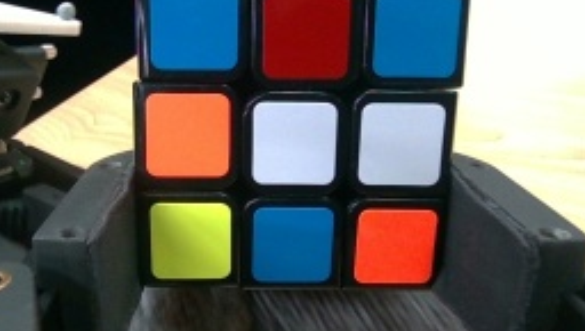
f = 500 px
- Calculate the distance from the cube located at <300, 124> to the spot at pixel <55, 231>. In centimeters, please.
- 4.2 centimeters.
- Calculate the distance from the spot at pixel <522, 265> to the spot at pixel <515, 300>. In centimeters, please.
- 0.5 centimeters.
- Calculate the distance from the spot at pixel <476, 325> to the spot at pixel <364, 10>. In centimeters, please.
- 5.5 centimeters.
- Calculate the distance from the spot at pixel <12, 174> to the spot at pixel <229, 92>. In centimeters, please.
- 11.7 centimeters.
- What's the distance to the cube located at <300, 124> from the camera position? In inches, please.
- 3.3 inches.
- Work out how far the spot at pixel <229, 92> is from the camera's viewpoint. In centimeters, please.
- 8.3 centimeters.
